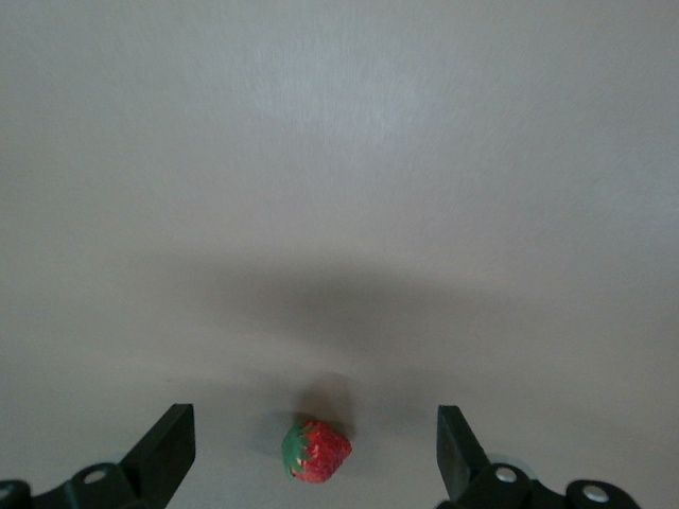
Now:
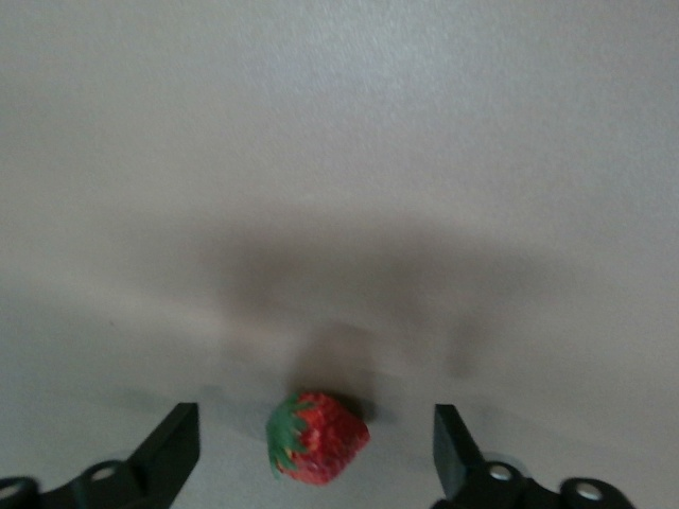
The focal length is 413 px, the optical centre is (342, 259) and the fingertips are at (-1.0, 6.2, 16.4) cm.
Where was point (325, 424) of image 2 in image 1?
[321, 441]
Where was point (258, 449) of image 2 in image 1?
[272, 463]
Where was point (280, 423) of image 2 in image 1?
[292, 442]
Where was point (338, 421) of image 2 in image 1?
[330, 438]
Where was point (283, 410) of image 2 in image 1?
[293, 434]
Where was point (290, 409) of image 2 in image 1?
[298, 433]
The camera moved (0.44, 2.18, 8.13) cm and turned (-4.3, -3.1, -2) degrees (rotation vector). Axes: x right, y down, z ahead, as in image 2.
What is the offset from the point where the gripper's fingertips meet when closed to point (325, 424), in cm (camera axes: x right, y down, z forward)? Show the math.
Same point in image 1: (321, 441)
Lens distortion: small
With the camera's turn undone = (321, 441) rotated by (4.3, 3.1, 2) degrees = (338, 404)
Disparity in y = 404 - 424 = -20 px
Pixels from centre = 404 - 259 = 145 px
Depth = (focal length × move down - pixels from centre × move ahead) / disparity = (413 × 2.18 - 145 × 8.13) / (-20) = (900.34 - 1178.85) / (-20) = -278.51 / (-20) = 13.9 cm
Right of the camera = (x - centre x) × depth / focal length = (325 - 342) × 13.9 / 413 = -0.6 cm
Down from the camera = (y - centre y) × depth / focal length = (424 - 259) × 13.9 / 413 = 5.6 cm
From the fingertips = (right, down, depth) - fingertips = (-0.6, 5.6, 13.9) - (-1.0, 6.2, 16.4) = (0.4, -0.6, -2.5) cm
Is that point where the fingertips would close? yes
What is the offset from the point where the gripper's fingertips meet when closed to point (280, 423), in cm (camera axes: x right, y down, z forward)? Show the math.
Same point in image 1: (292, 442)
Lens distortion: small
With the camera's turn undone = (292, 442) rotated by (4.3, 3.1, 2) degrees = (310, 404)
Disparity in x = 310 - 280 = 30 px
Pixels from centre = 310 - 342 = -32 px
Depth = (focal length × move right - pixels from centre × move ahead) / disparity = (413 × 0.44 - (-32) × 8.13) / 30 = (181.72 - (-260.16)) / 30 = 441.88 / 30 = 14.7 cm
Right of the camera = (x - centre x) × depth / focal length = (280 - 342) × 14.7 / 413 = -2.2 cm
Down from the camera = (y - centre y) × depth / focal length = (423 - 259) × 14.7 / 413 = 5.8 cm
From the fingertips = (right, down, depth) - fingertips = (-2.2, 5.8, 14.7) - (-1.0, 6.2, 16.4) = (-1.2, -0.4, -1.7) cm
Is that point where the fingertips would close? yes
